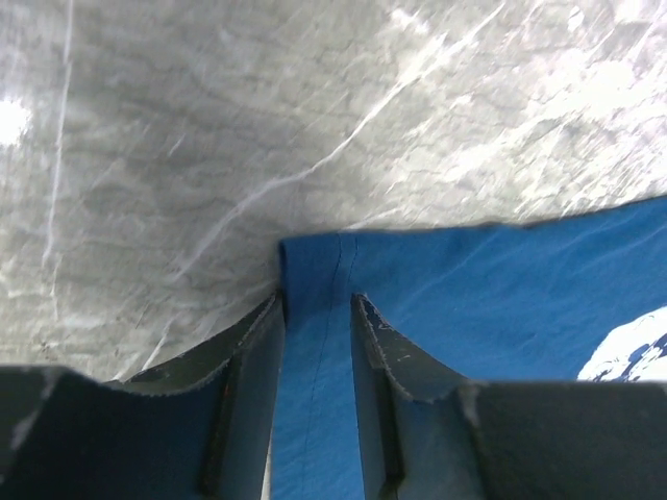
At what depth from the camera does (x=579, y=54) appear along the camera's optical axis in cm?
14.7

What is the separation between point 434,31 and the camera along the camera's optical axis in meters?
0.118

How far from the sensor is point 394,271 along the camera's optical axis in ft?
0.546

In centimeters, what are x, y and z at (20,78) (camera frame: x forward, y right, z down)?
(8.6, -6.6, -3.7)

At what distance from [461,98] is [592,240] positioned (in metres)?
0.137

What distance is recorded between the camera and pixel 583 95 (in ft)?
0.522

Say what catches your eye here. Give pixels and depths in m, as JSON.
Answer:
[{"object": "t-shirt", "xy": [500, 281], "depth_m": 0.204}]

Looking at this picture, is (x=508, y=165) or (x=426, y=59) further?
(x=508, y=165)

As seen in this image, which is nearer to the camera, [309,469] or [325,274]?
[325,274]

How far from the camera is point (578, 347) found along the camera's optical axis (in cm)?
29.8

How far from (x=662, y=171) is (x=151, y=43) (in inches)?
9.83

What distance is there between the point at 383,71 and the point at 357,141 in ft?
0.070

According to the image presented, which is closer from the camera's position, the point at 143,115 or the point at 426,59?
the point at 143,115

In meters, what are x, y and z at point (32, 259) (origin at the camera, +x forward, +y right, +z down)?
(0.107, -0.079, 0.002)

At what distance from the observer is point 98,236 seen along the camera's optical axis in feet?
0.363

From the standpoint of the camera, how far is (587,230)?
21.3 centimetres

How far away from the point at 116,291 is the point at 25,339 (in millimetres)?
29

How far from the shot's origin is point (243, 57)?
0.101 meters
